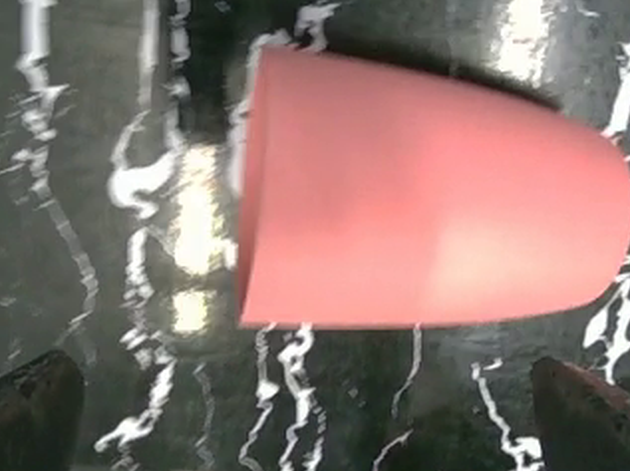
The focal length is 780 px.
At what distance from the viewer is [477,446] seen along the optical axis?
30.4 cm

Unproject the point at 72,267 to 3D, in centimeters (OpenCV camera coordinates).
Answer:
(-8.6, 1.1, 27.5)

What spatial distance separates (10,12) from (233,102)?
74 mm

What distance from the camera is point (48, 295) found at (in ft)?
0.915

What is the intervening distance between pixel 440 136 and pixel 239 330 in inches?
4.74

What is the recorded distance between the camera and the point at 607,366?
292 mm

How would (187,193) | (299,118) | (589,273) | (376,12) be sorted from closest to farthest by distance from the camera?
1. (299,118)
2. (589,273)
3. (376,12)
4. (187,193)

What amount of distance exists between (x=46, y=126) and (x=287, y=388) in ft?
0.418

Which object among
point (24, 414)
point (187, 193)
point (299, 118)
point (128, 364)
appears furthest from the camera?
point (128, 364)

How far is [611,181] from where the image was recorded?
0.707 feet

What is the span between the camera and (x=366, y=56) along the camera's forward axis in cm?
24.9

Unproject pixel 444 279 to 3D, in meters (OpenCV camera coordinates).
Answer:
(0.034, 0.012, 0.204)

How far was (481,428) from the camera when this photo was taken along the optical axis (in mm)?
301

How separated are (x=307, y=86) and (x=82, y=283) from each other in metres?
0.128

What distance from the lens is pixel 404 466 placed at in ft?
1.009

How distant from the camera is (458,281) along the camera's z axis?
0.206 meters

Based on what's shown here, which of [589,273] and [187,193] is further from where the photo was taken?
[187,193]

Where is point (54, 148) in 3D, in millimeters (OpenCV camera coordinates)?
(-86, -29, 259)

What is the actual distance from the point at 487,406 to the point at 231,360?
0.330 ft

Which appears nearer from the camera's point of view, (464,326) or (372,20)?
(372,20)

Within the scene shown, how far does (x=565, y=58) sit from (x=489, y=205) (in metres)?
0.078

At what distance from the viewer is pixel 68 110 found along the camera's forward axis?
0.835ft
